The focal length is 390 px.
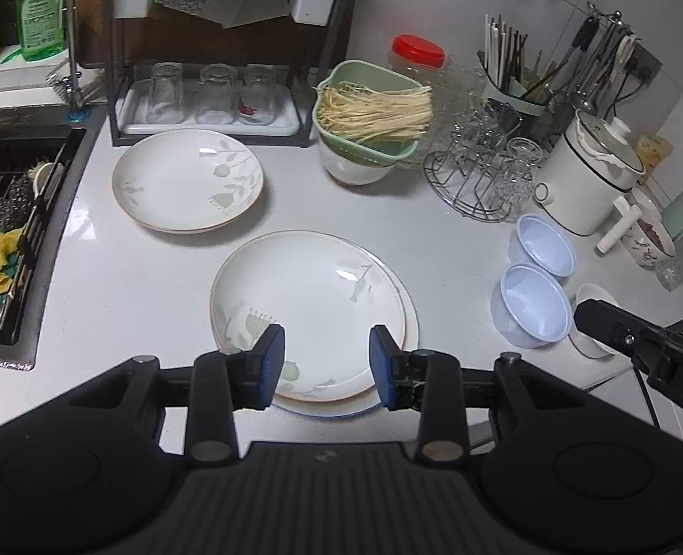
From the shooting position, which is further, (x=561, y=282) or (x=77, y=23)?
(x=561, y=282)

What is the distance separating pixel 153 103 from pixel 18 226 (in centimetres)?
27.2

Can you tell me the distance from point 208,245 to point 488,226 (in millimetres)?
413

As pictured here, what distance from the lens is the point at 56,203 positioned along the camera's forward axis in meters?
0.390

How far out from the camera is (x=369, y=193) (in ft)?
1.805

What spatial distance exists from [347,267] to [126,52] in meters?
0.445

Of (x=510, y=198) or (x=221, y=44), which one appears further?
(x=510, y=198)

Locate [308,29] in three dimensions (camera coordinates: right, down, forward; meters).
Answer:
(-0.045, -0.354, 0.486)

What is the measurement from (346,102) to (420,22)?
27.5cm

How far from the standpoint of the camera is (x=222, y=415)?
0.074 meters

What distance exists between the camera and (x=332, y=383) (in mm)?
366

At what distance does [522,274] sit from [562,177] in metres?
0.258

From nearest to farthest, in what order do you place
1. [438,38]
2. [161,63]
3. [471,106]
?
1. [161,63]
2. [471,106]
3. [438,38]

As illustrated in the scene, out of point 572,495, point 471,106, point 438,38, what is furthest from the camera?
point 438,38

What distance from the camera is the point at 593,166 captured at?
1.811 ft

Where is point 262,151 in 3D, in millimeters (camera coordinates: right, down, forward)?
(-113, -180, 543)

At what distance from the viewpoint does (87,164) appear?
43.9 cm

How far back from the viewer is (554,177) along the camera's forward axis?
2.073 ft

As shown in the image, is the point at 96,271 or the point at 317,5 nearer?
the point at 96,271

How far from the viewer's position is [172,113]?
510mm

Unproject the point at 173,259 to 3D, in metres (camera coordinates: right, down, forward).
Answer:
(-0.181, -0.018, 0.399)

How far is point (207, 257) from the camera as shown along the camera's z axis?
1.361ft

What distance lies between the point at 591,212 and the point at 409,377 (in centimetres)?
67.7
